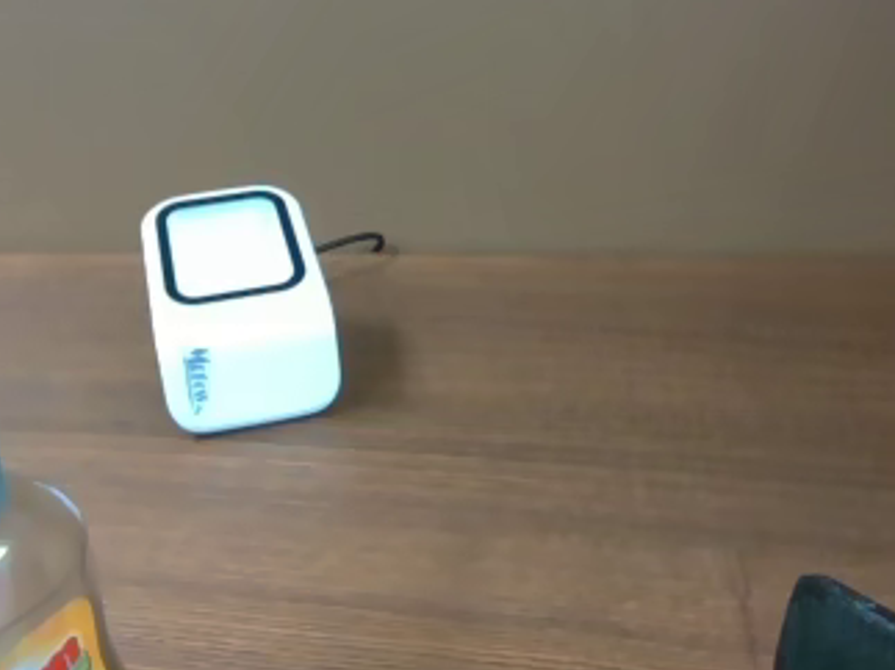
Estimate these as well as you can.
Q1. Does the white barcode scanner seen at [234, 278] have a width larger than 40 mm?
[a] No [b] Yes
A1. b

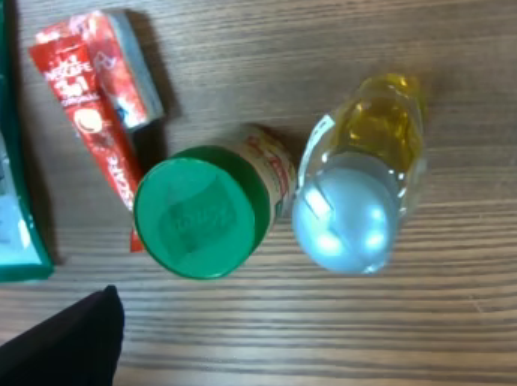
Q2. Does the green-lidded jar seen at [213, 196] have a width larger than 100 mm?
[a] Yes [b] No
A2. b

